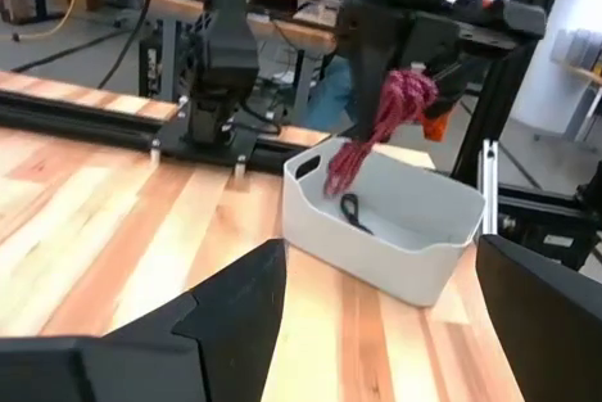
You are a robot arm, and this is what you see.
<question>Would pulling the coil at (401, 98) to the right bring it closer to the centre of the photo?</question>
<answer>no</answer>
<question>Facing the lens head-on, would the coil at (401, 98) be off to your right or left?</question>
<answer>left</answer>
